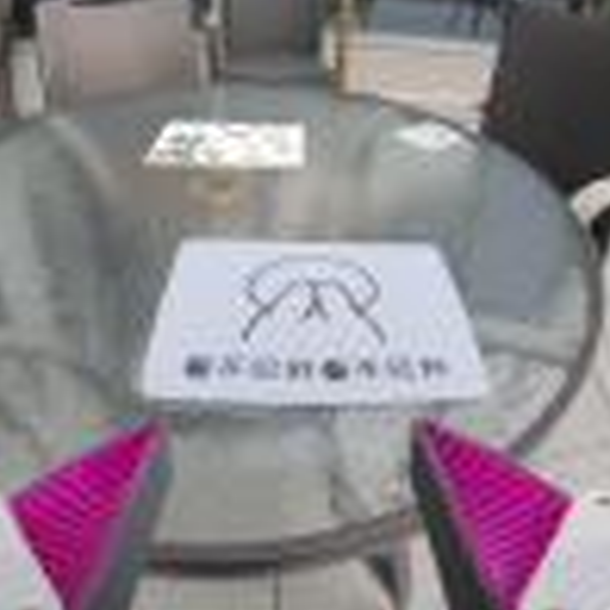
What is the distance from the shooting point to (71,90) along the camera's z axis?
1.399 metres

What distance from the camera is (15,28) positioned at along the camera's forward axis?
2.776 meters

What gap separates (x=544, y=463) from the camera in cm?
122.4

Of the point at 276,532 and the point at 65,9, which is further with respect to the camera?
the point at 65,9

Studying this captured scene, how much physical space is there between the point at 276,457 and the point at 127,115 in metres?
0.706

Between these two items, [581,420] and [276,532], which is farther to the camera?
[581,420]

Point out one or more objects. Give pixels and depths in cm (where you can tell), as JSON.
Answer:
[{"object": "white mat", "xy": [320, 295], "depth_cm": 49.2}, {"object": "round glass table", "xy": [71, 196]}]

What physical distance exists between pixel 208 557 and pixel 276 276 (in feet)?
0.925

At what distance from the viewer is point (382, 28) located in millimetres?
2925

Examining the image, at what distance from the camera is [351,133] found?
80.9cm

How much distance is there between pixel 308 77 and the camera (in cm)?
220.1

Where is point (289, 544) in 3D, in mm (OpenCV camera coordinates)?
(-8, 145, 304)

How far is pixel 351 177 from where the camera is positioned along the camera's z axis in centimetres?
68.9

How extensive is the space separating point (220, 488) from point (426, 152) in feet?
1.969

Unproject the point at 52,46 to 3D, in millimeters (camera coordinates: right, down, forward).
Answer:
(-737, -729, 1332)

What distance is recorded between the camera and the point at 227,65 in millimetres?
2347

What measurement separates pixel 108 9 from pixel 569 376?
1557mm

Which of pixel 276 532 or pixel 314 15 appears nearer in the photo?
pixel 276 532
